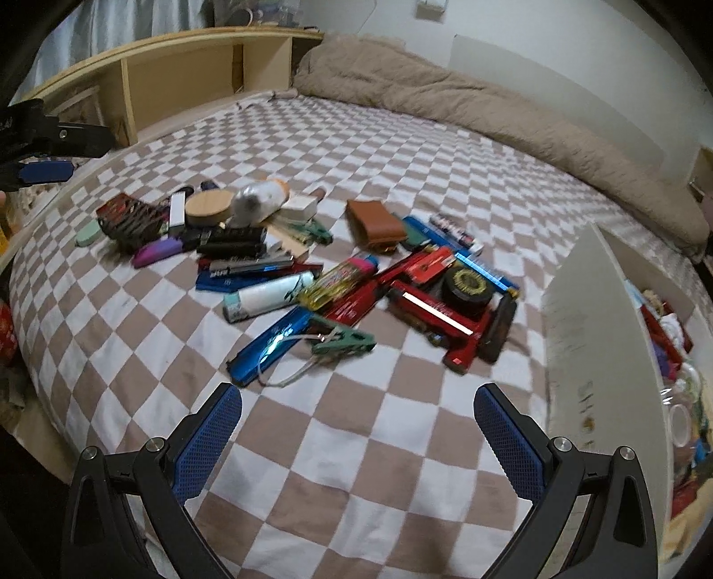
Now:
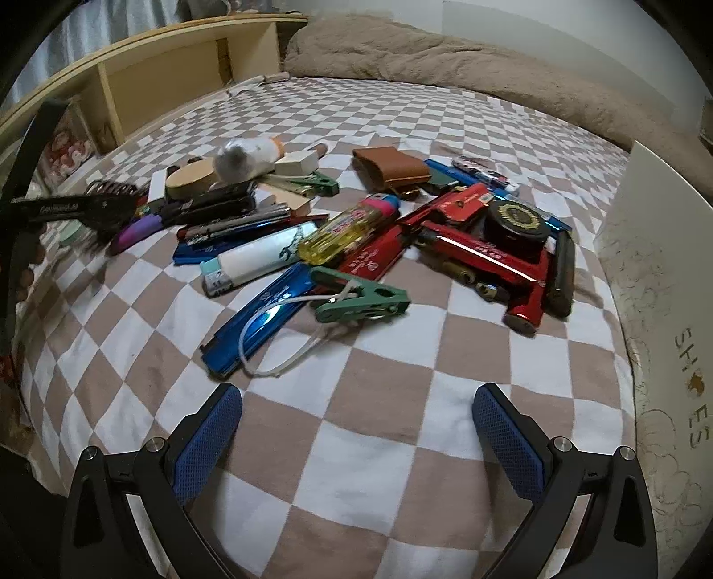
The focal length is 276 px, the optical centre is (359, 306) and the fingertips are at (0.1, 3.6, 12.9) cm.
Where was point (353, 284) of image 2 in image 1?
[337, 330]
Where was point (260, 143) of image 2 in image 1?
[271, 189]
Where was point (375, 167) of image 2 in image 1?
[362, 225]
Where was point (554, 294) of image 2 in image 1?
[484, 345]
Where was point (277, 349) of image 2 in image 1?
[282, 368]
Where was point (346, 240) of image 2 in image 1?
[335, 292]
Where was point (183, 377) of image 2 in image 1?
[211, 382]
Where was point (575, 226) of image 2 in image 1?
[525, 284]
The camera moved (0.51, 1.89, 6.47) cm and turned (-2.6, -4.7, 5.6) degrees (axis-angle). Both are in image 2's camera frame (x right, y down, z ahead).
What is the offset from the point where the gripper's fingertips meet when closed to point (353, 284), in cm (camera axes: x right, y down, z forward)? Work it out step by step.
Match in image 1: (337, 330)
Lens distortion: small
With the camera's turn undone = (337, 330) rotated by (2.6, 4.7, -5.6) degrees = (362, 318)
Shift in y = 318 - 284 = 34 px
Pixels from centre = 318 - 306 = 12 px
Depth = (focal length * move down - pixels from centre * move ahead) / shift = (276 * 1.89 - 12 * 6.47) / 34 = (521.64 - 77.64) / 34 = 444 / 34 = 13.1 cm
Right of the camera = (x - centre x) * depth / focal length = (353 - 359) * 13.1 / 276 = -0.3 cm
Down from the camera = (y - centre y) * depth / focal length = (284 - 306) * 13.1 / 276 = -1.0 cm
From the fingertips = (right, down, depth) - fingertips = (-0.3, -1.0, 13.1) - (0.1, 3.6, 12.9) = (-0.4, -4.6, 0.2) cm
Between the fingers? no
